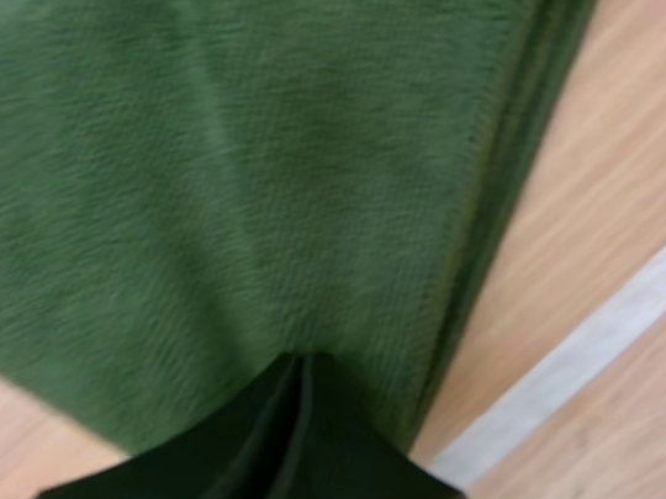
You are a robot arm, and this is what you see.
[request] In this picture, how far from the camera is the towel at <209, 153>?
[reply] Looks like 13.4 centimeters.
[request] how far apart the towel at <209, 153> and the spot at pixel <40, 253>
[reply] It comes to 5.6 centimeters.
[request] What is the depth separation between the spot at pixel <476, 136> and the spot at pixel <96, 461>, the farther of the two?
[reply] 2.5 centimeters.
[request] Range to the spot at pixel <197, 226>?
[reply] Its depth is about 13.5 centimeters.
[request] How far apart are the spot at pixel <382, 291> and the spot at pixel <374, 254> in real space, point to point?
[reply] About 1.0 centimeters apart.
